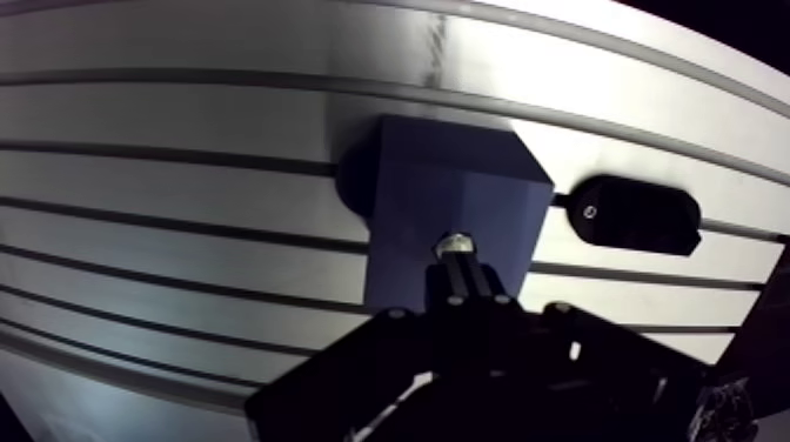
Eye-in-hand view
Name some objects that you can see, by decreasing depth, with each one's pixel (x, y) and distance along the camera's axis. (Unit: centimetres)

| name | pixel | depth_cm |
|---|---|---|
| black oval device | [616, 212] | 24.8 |
| blue box | [435, 179] | 18.0 |

